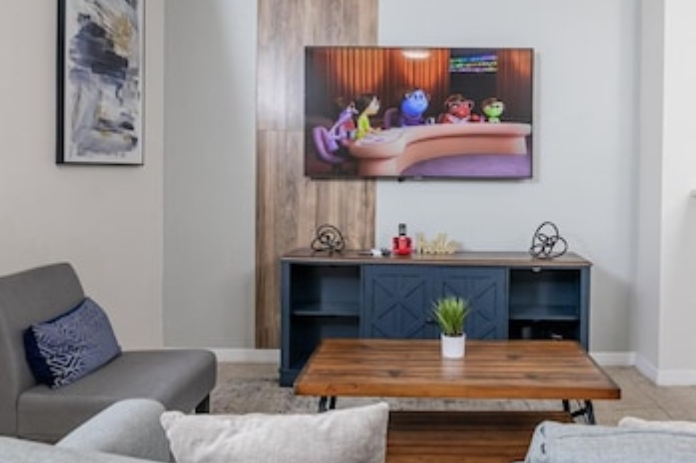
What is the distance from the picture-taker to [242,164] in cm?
405

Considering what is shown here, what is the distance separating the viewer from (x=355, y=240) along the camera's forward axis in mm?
4001

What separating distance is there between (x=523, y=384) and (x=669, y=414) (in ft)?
4.68

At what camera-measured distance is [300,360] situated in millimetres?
3828

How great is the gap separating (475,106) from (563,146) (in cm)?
62

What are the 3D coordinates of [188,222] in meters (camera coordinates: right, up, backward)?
(-0.99, 0.07, -4.10)

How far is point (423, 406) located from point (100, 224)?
73.8 inches

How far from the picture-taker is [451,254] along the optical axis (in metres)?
3.71

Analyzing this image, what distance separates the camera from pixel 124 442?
122 centimetres

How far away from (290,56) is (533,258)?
77.3 inches

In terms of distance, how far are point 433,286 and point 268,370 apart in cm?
121

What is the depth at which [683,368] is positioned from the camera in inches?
136

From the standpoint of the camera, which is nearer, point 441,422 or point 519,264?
point 441,422

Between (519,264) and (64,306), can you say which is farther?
(519,264)

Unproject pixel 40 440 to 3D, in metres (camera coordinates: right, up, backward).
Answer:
(-1.01, -0.69, -2.28)

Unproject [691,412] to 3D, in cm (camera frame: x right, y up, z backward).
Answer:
(175, -92, -306)

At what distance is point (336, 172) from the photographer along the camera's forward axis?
155 inches

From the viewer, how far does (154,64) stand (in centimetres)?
389

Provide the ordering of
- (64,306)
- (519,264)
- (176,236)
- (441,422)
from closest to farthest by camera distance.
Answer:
1. (441,422)
2. (64,306)
3. (519,264)
4. (176,236)

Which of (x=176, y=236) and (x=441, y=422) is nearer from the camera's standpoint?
(x=441, y=422)

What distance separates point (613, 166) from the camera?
12.4 feet

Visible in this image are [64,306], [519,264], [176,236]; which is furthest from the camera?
[176,236]

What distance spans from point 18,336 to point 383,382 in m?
1.29
